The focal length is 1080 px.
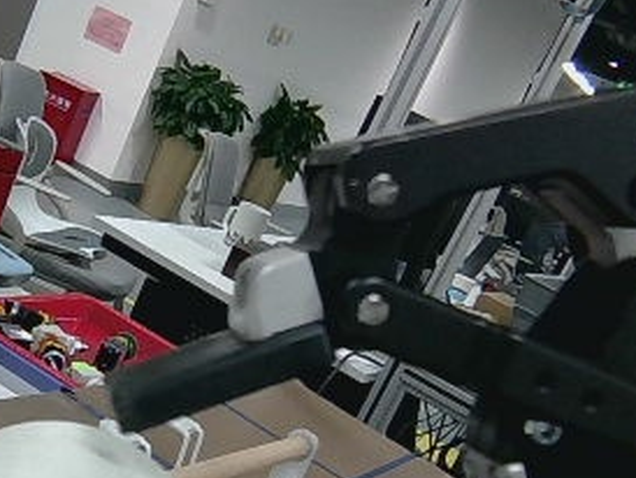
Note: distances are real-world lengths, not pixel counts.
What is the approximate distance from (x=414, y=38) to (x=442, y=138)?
1187 millimetres

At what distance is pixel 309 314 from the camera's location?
180 mm

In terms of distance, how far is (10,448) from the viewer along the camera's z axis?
18.6 cm

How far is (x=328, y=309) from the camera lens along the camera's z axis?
0.181 m

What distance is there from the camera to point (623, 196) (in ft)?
0.639

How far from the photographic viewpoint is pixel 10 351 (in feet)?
3.919

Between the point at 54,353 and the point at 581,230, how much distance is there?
109.1 cm

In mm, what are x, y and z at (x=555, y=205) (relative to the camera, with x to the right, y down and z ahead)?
(42, -6, 204)

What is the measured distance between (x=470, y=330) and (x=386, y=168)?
1.20 inches

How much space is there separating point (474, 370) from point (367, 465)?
1.095 metres

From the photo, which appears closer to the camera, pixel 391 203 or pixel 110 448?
pixel 391 203

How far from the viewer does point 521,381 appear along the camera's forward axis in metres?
0.186

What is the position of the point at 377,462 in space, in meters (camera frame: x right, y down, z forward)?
(0.070, 0.263, 1.270)

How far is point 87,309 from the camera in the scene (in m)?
1.484

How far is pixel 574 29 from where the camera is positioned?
1.895 metres

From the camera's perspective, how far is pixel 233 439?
1.121 m

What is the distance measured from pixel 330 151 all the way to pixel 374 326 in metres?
0.030

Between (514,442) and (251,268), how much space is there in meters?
0.056

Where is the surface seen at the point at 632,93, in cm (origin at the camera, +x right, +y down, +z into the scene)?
(5.2, -2.4, 19.4)
